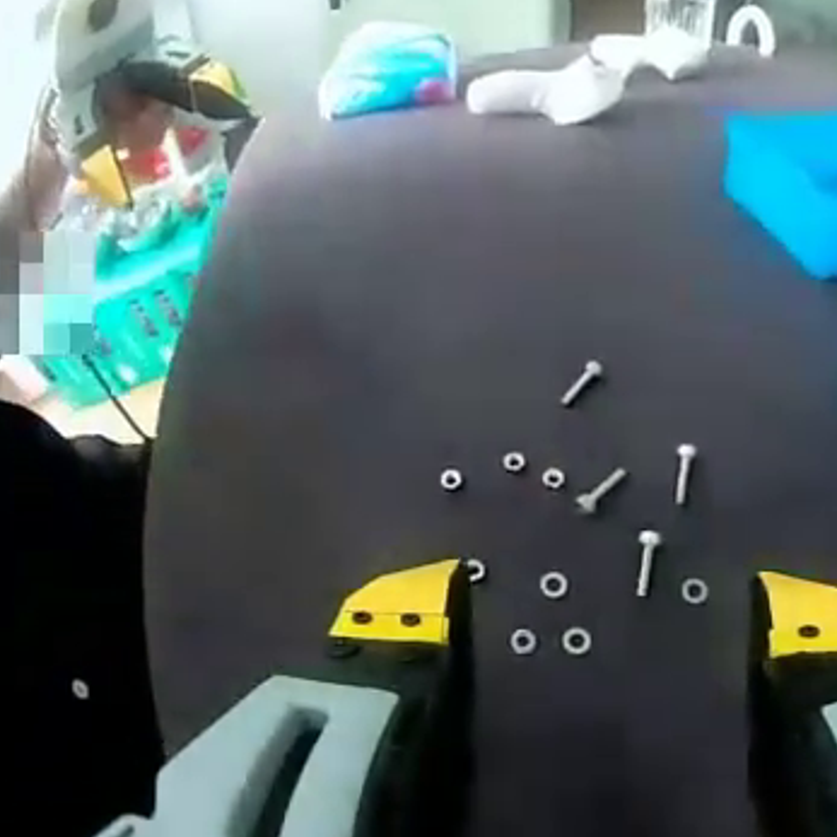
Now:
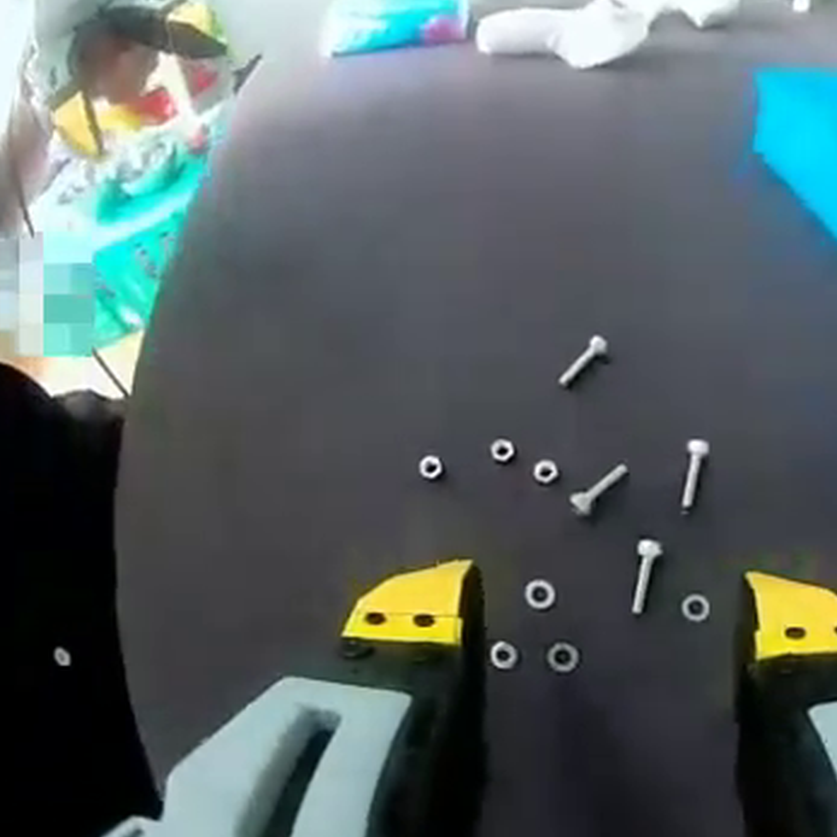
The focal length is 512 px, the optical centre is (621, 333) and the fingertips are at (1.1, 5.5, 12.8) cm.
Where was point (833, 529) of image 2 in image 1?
[817, 519]
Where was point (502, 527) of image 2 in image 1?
[518, 526]
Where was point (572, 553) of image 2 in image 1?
[581, 546]
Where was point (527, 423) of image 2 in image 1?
[534, 437]
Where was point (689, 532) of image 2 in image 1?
[685, 523]
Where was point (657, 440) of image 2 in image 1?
[653, 448]
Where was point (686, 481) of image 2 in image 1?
[678, 480]
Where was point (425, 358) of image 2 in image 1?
[438, 386]
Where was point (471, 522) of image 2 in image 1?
[489, 524]
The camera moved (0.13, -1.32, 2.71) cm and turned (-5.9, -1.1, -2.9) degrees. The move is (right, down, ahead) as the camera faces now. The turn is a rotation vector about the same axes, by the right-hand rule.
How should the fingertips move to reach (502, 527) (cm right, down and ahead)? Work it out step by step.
In image 1: (518, 526)
Lens distortion: small
Corrected for the turn = (518, 526) rotated by (5.9, 1.1, 2.9) degrees = (523, 462)
Parallax in y = 462 - 527 = -65 px
Pixels from centre = 462 - 333 = 129 px
Depth = (focal length · move down - pixels from centre · move ahead) / parallax = (512 · (-1.32) - 129 · 2.71) / (-65) = (-675.84 - 349.59) / (-65) = -1025.43 / (-65) = 15.8 cm
Right of the camera ≈ -3.9 cm
Down from the camera ≈ 6.4 cm
Offset = (right, down, depth) - fingertips = (-3.9, 6.4, 15.8) - (1.1, 5.5, 12.8) = (-5.0, 0.9, 3.0) cm
If I closed now, would that point be between the fingertips? no
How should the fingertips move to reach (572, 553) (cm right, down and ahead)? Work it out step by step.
In image 1: (581, 546)
Lens distortion: small
Corrected for the turn = (581, 546) rotated by (5.9, 1.1, 2.9) degrees = (583, 484)
Parallax in y = 484 - 553 = -69 px
Pixels from centre = 484 - 333 = 151 px
Depth = (focal length · move down - pixels from centre · move ahead) / parallax = (512 · (-1.32) - 151 · 2.71) / (-69) = (-675.84 - 409.21) / (-69) = -1085.05 / (-69) = 15.7 cm
Right of the camera ≈ -1.6 cm
Down from the camera ≈ 7.2 cm
Offset = (right, down, depth) - fingertips = (-1.6, 7.2, 15.7) - (1.1, 5.5, 12.8) = (-2.7, 1.7, 2.9) cm
If I closed now, would that point be between the fingertips? no
